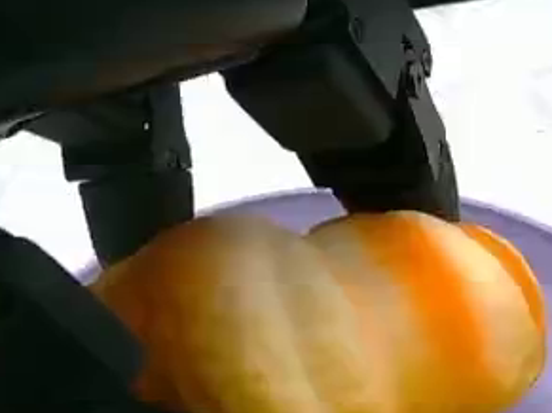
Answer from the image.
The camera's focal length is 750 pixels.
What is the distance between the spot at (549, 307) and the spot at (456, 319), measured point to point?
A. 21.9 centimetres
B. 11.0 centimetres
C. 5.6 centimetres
B.
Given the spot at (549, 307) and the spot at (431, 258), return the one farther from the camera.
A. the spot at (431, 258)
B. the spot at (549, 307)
B.
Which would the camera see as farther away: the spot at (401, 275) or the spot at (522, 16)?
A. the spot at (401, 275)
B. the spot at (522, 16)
B.
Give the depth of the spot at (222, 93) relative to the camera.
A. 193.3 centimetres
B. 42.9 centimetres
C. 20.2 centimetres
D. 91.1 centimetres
B.
